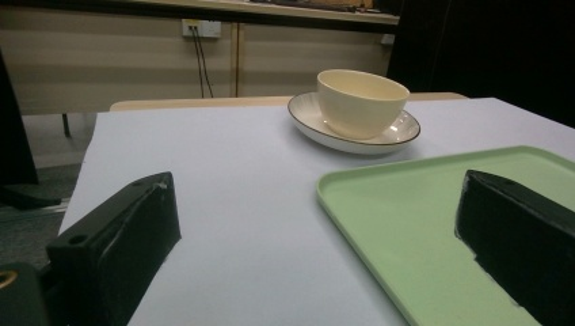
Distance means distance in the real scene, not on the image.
The direct distance between the spot at (327,65) and the spot at (235,61) works out to fifty-six centimetres.
The spot at (354,205) sits twenty-eight centimetres from the camera.
The spot at (235,61) appears at a camera distance of one hundred fifty-five centimetres.
Checking the spot at (421,280) against the spot at (273,216), the farther from the camera turns out to be the spot at (273,216).
Measured point to point, the spot at (421,280) and the spot at (261,266) are twelve centimetres apart.
A straight line from the spot at (229,45) to the spot at (273,216) would be one hundred forty-two centimetres long.
The spot at (229,45) appears at a camera distance of one hundred forty-nine centimetres.
From the look of it, the spot at (261,266) is twenty-one centimetres from the camera.
